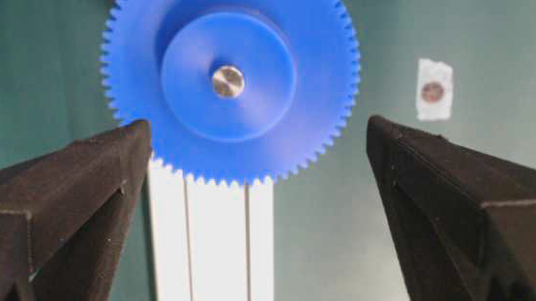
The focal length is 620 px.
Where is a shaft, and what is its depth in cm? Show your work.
Pixel: (227, 79)
Endpoints: (227, 65), (227, 97)
Span in pixels = 97 - 65 = 32 px
True span ≈ 1.2 cm
Distance from the camera = focal length × true span / span in pixels = 620 × 1.2 / 32 = 23.2 cm
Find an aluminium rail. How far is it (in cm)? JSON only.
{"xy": [214, 243], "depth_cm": 32.2}
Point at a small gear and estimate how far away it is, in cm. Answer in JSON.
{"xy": [229, 59], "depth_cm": 22.8}
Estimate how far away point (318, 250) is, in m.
0.350
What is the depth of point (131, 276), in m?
0.354
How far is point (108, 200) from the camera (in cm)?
14.0
